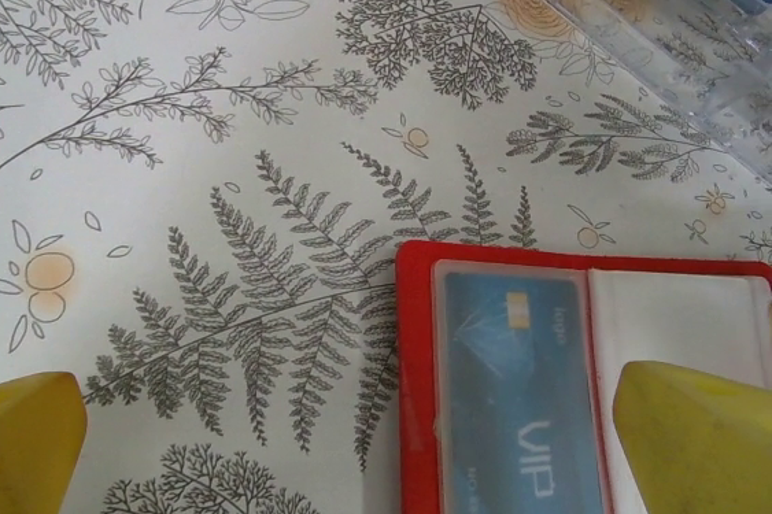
Query: How should the jaws travel relative to themselves to get to the blue credit card at pixel (520,458) in cm? Answer in JSON. Count right and up and forward as positive.
Result: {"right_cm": 5.1, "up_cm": -6.4, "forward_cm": 3.7}
